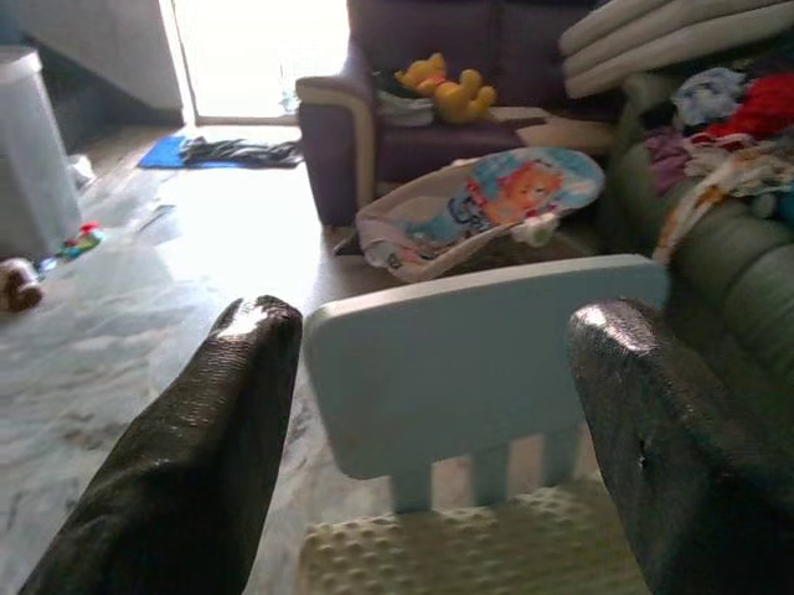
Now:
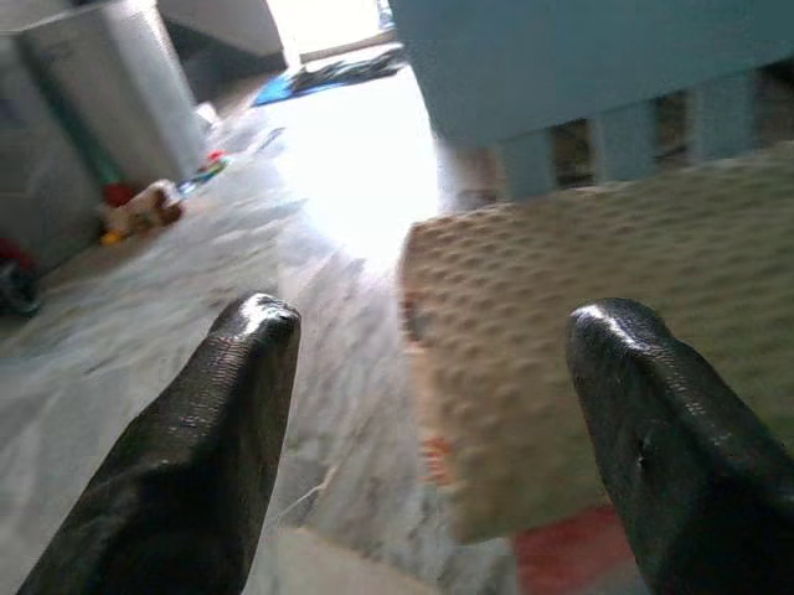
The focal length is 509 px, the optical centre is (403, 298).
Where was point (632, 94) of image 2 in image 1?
[502, 448]
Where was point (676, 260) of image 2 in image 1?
out of view
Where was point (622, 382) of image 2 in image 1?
on the gripper
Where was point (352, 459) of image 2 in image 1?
out of view
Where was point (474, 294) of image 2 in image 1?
out of view
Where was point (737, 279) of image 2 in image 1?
out of view
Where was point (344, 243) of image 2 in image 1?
hidden
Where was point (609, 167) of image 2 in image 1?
[479, 492]
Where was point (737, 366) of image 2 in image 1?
out of view
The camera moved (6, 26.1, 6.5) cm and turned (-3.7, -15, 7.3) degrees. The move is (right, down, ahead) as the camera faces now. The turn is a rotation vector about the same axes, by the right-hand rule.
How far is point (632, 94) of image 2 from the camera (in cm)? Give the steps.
In image 1: (502, 448)
Lens distortion: small
With the camera's turn undone = (502, 448) rotated by (3.7, 15, -7.3) degrees = (666, 402)
Parallax in y = 402 − 94 = 308 px
Pixels from centre = 402 − 298 = 104 px
Depth = (focal length × move down − pixels from centre × move ahead) / parallax = (509 × 26.1 − 104 × 6.5) / 308 = (13284.9 − 676) / 308 = 12608.9 / 308 = 40.9 cm
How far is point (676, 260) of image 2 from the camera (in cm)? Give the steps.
In image 1: out of view, so can't triangulate
Depth ≈ 31.0 cm
